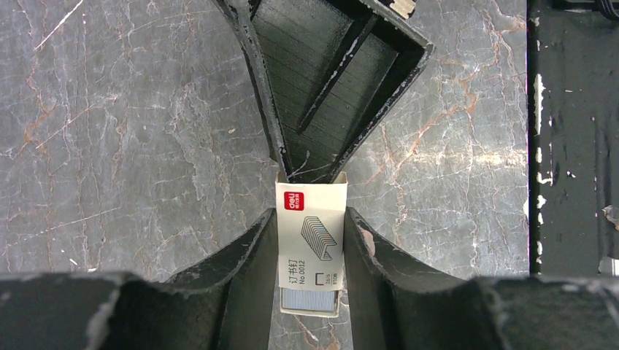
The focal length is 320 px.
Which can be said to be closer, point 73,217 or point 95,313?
point 95,313

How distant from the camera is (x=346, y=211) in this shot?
135 millimetres

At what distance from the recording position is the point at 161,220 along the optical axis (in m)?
0.247

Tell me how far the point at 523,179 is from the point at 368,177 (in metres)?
0.111

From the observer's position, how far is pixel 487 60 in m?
0.238

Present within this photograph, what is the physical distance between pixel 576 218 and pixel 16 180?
43.7 cm

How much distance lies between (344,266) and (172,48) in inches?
9.17

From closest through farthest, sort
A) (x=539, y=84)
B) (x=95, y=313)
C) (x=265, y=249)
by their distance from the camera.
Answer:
(x=95, y=313), (x=265, y=249), (x=539, y=84)

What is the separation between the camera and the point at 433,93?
0.239 metres

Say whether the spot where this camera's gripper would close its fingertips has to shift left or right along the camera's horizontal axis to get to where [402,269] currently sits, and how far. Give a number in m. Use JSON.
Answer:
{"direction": "right", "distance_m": 0.024}

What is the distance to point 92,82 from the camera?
0.266 metres

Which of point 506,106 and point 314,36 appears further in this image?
point 506,106

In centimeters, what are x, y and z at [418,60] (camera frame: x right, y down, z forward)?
(3.5, -3.9, 10.5)

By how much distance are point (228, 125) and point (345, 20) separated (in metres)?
0.162

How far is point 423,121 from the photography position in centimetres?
23.8

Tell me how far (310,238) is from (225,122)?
151mm

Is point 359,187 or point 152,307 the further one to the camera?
point 359,187

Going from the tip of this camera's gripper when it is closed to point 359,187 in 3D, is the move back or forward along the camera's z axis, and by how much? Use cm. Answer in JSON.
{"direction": "forward", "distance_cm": 8.7}

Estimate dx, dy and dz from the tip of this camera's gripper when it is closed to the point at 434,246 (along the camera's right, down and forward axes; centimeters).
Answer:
(8.9, 3.3, 7.8)

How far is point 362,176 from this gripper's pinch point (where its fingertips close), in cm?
9.8

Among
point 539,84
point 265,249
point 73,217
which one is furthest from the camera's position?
point 73,217

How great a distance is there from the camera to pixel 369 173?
0.778 feet

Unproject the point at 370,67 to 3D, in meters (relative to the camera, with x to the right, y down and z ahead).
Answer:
(0.021, -0.040, 0.116)

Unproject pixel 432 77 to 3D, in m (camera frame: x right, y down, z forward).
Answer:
(0.090, -0.075, 0.241)

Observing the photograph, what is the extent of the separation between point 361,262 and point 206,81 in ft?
0.726

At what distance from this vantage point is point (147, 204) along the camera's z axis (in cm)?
25.0

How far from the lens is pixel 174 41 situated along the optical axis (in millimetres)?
264
